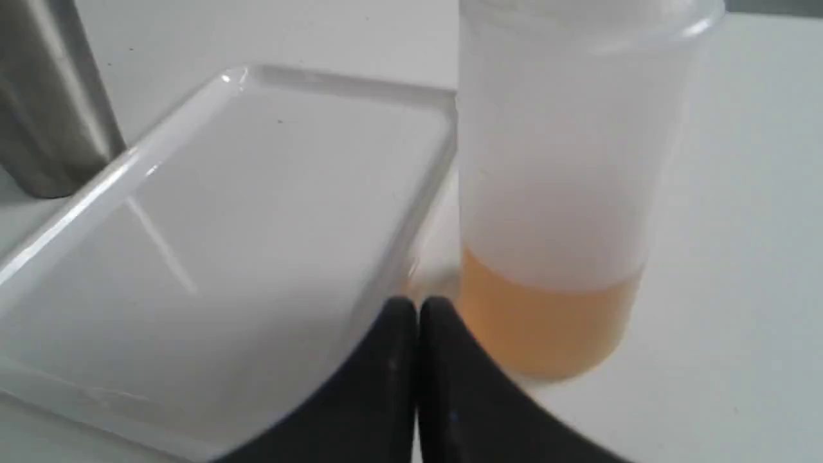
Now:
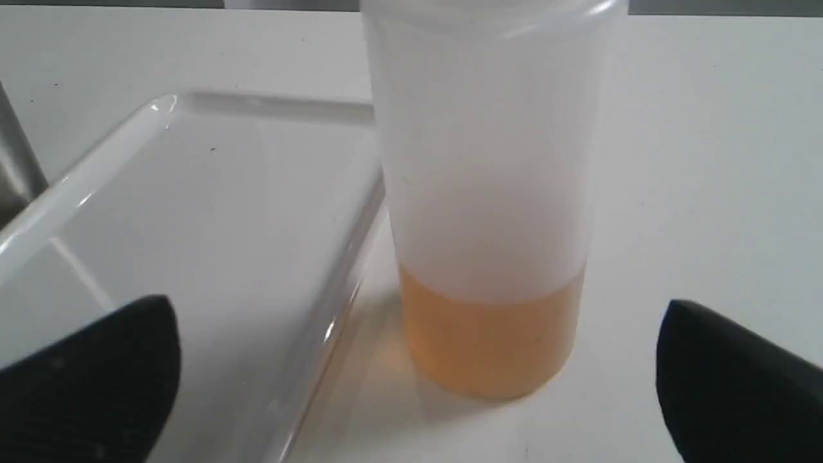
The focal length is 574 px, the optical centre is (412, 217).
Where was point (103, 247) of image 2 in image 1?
[176, 210]
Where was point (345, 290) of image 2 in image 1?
[403, 266]
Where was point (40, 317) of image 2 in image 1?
[120, 272]
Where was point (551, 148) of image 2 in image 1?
[631, 149]
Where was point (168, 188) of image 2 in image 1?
[234, 158]
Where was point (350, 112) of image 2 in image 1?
[408, 93]
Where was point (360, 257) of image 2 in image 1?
[416, 236]
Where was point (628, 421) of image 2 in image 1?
[672, 412]
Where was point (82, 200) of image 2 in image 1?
[156, 164]
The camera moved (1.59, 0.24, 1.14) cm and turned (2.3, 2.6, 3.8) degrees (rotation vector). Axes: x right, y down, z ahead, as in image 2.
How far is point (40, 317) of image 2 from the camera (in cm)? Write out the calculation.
In image 1: (120, 272)
Lens distortion: small
Without the rotation = (120, 272) rotated by (-2.3, -2.6, -3.8) degrees = (90, 318)
Disparity in x = 90 - 40 = 50 px
Pixels from centre = 90 - 412 = -322 px
Depth = (focal length * move right - pixels from centre * move ahead) / disparity = (574 * 1.59 - (-322) * 1.14) / 50 = (912.66 - (-367.08)) / 50 = 1279.74 / 50 = 25.6 cm
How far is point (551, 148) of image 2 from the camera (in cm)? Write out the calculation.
In image 1: (631, 149)
Lens distortion: small
Without the rotation = (631, 149) rotated by (-2.3, -2.6, -3.8) degrees = (597, 160)
Disparity in x = 597 - 551 = 46 px
Pixels from centre = 597 - 412 = 185 px
Depth = (focal length * move right - pixels from centre * move ahead) / disparity = (574 * 1.59 - 185 * 1.14) / 46 = (912.66 - 210.9) / 46 = 701.76 / 46 = 15.3 cm
